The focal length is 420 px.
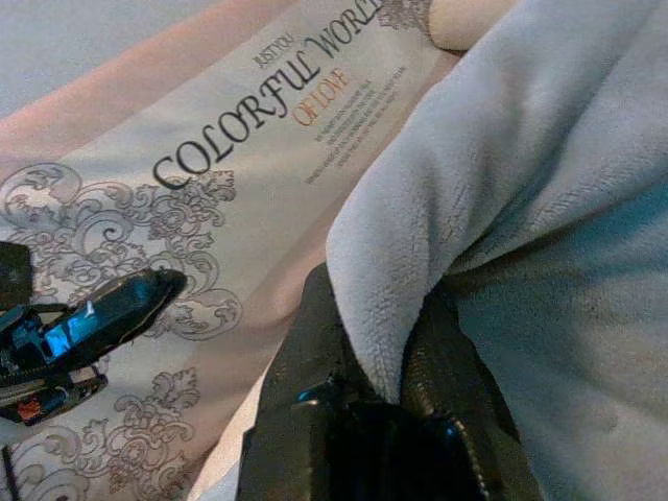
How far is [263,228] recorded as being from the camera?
2.287 ft

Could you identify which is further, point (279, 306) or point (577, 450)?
point (279, 306)

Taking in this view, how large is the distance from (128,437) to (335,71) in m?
0.729

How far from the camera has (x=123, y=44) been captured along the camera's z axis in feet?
2.247

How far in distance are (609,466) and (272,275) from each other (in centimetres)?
62.1

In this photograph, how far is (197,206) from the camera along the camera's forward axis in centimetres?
65.3

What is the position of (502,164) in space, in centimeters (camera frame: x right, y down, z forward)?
(3.3, -1.6, 8.1)

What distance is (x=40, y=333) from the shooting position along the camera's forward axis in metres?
0.236

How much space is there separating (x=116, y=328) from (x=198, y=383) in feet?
1.286

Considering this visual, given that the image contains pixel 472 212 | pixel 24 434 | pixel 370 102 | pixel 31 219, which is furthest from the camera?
pixel 370 102

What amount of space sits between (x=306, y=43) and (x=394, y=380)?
0.901 meters

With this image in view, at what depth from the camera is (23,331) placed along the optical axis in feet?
0.774

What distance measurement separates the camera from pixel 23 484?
471 mm

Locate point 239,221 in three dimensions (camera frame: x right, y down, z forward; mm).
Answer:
(-144, -44, 679)

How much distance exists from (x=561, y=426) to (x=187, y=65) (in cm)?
78.0

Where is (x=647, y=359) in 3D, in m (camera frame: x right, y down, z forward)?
(0.066, 0.023, 0.087)

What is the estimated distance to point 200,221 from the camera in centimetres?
65.0

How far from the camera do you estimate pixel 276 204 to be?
71.7 cm

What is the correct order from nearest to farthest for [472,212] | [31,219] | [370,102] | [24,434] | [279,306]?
[472,212], [24,434], [31,219], [279,306], [370,102]

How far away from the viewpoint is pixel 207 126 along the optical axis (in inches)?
27.61

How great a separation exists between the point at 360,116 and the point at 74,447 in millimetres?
708

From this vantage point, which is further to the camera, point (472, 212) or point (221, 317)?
point (221, 317)

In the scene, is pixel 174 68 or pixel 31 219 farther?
pixel 174 68
